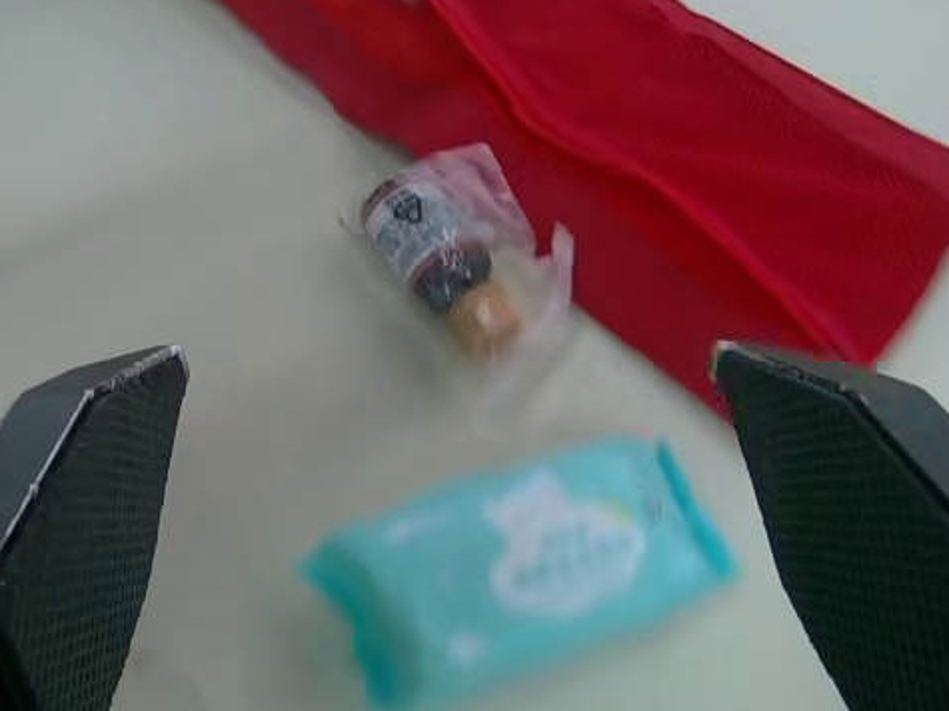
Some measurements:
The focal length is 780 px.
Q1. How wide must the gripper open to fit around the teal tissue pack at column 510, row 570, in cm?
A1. 4.7

